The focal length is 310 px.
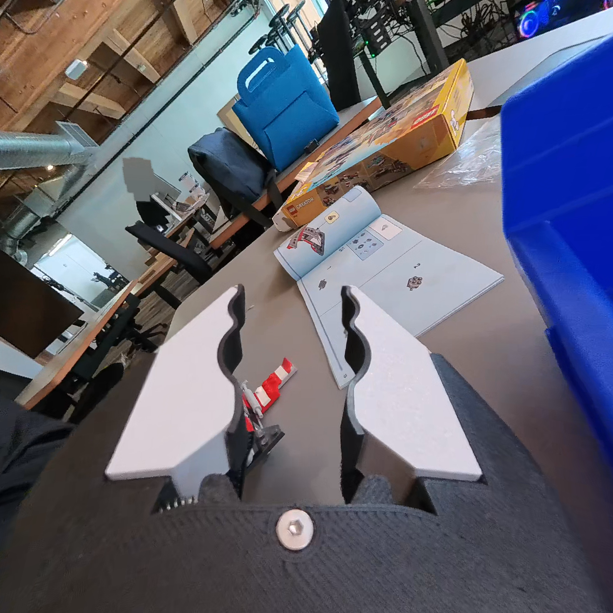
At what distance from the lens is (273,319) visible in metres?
0.360

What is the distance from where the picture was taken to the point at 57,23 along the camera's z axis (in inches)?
138.28

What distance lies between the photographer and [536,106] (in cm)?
12.0

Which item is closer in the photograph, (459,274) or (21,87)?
(459,274)

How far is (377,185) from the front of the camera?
0.431 metres

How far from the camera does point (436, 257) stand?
0.252 m

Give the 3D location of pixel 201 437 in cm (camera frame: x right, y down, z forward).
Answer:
(-2.3, 2.9, 6.7)

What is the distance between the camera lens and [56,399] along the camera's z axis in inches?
77.67

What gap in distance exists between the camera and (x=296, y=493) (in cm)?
17.7

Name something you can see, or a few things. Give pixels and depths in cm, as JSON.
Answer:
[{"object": "grey table", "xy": [487, 367], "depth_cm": 16.3}, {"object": "blue bin wall", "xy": [587, 227], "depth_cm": 13.8}, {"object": "red-and-white partial build", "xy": [267, 391], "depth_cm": 25.2}]

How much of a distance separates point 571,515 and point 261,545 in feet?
0.396

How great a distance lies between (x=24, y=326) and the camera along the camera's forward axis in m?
1.972

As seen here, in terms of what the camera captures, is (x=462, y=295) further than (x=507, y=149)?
Yes

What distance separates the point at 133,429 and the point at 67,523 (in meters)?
0.019

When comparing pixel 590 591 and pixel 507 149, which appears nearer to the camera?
pixel 590 591

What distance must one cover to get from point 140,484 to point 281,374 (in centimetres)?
20.7

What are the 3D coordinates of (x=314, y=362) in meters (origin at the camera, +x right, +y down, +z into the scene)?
(0.006, 0.047, 0.255)

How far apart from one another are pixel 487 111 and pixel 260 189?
2.846 ft
